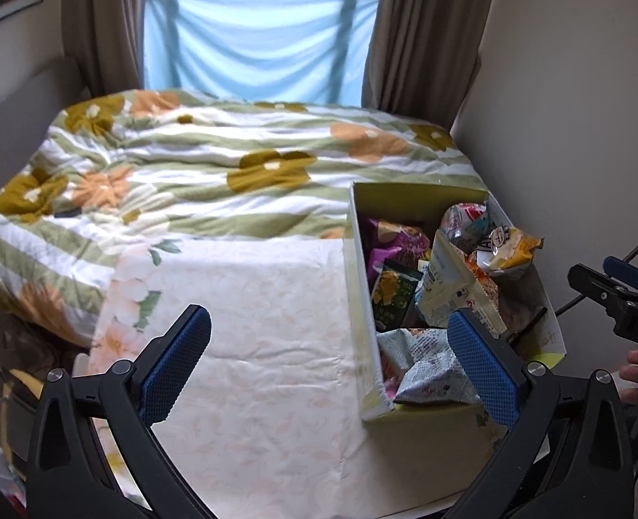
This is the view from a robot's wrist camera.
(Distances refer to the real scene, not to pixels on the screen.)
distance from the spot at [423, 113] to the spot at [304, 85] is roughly 27.1 inches
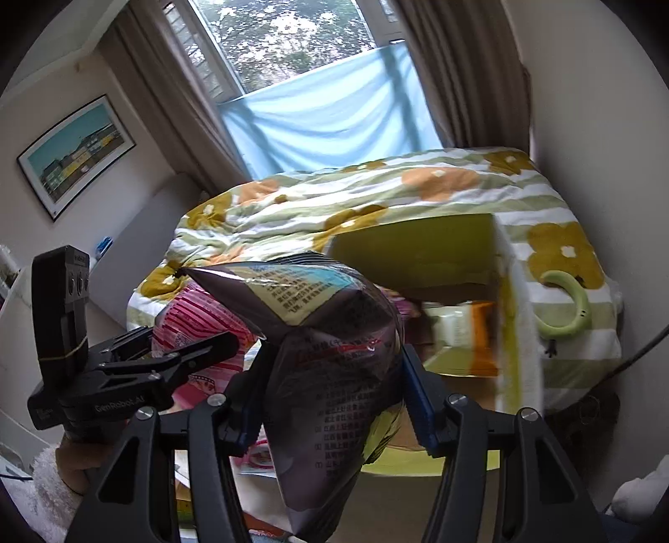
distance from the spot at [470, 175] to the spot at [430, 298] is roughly 27.6 inches
